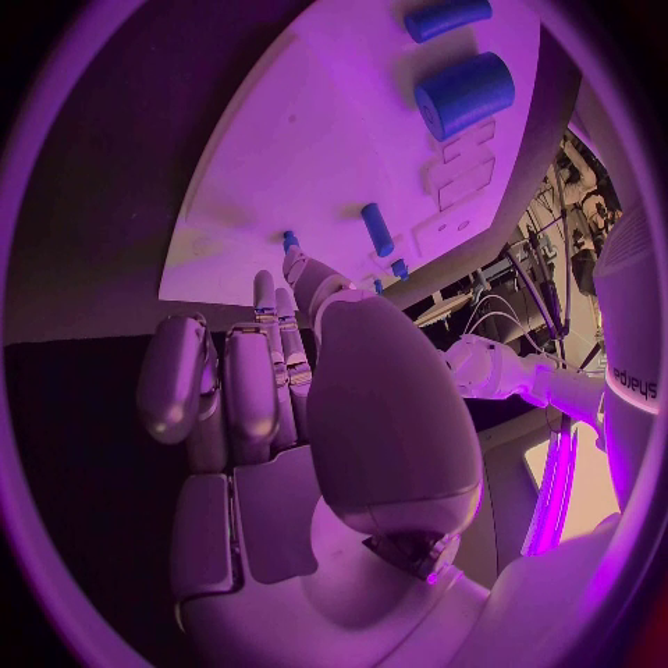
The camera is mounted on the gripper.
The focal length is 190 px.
### how far away is the spot at (280,235) from the camera in this shot
168 mm

### Judging from the image, how far is the spot at (263,185) from the spot at (461,234)?
326 mm

### Check the photo: how much farther is the spot at (407,255) than the spot at (164,287)?
127 mm

